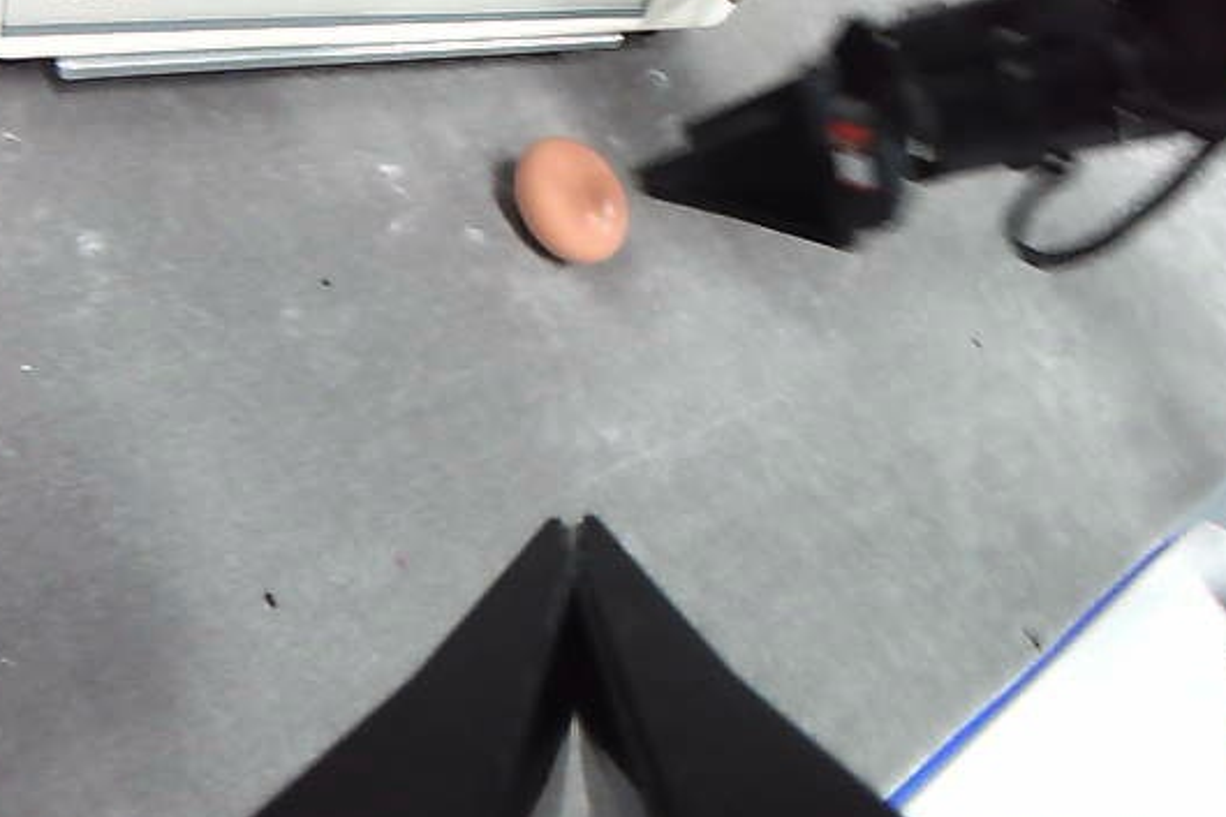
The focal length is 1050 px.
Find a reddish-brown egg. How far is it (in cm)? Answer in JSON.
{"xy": [570, 193], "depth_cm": 44.0}
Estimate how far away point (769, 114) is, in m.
0.425
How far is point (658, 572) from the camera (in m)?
0.386
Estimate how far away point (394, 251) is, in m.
0.416
